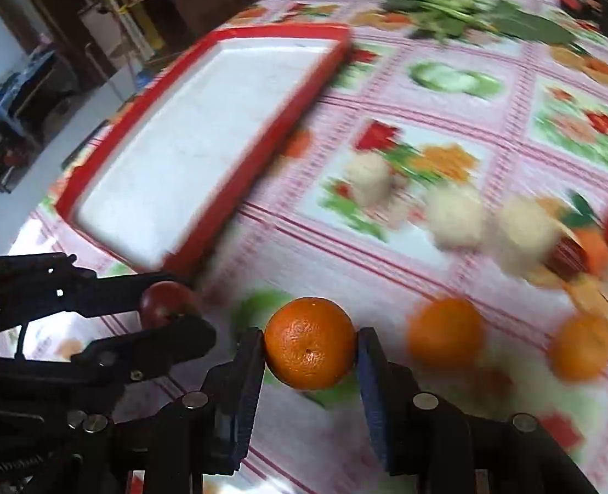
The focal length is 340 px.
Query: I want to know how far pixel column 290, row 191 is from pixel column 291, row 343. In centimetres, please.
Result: 13.8 centimetres
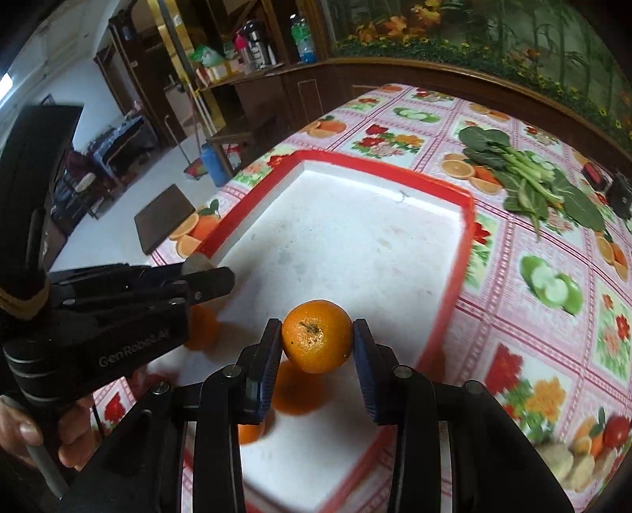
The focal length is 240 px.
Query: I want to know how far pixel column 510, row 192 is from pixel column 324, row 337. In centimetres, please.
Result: 26.5 centimetres
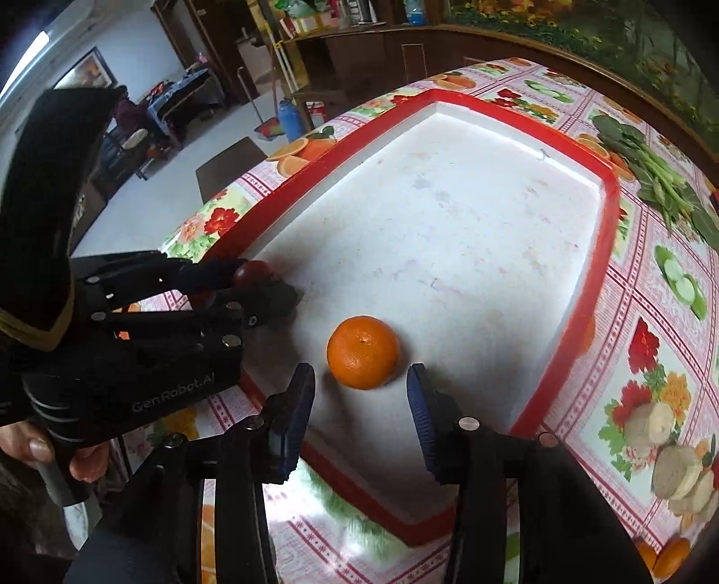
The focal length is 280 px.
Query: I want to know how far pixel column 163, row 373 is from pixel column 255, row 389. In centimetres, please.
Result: 6.2 centimetres
